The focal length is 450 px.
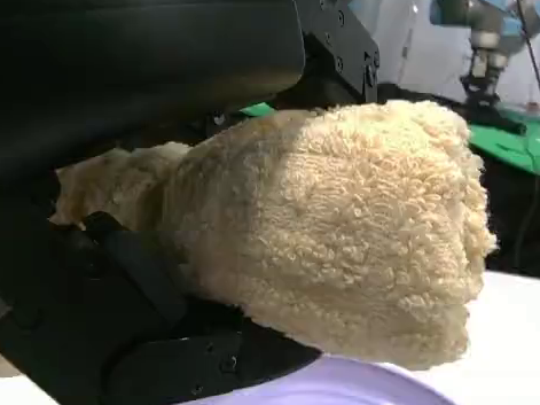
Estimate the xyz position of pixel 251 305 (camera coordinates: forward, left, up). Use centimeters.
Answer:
(9.3, 0.4, -2.1)

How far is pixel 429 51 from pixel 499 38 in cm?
79.6

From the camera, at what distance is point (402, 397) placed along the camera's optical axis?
0.271 m

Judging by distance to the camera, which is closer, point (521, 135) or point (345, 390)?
point (345, 390)

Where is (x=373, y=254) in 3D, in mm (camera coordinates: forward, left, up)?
(85, -20, -10)

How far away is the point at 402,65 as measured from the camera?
6.157 feet

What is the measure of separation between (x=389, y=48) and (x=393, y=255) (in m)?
1.967

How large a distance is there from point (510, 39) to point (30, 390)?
1298 millimetres

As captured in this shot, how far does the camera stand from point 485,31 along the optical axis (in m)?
1.061

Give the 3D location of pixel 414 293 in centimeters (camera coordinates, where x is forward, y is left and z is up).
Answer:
(8.4, -2.7, -1.7)

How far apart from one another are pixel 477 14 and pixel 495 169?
1.676ft

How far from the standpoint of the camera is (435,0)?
1098mm

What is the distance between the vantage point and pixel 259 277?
0.298 feet

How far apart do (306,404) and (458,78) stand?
1847mm

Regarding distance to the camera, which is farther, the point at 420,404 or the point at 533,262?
the point at 533,262

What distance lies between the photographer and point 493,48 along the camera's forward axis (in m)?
1.078

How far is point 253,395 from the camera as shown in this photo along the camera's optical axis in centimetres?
27.5

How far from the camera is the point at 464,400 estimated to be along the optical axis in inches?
11.80

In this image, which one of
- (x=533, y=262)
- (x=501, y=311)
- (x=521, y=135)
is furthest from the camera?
(x=521, y=135)

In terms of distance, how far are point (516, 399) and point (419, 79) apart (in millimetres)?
1766

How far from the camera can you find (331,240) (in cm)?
8.7

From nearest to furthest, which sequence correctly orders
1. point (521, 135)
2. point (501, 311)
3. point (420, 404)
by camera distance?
point (420, 404), point (501, 311), point (521, 135)
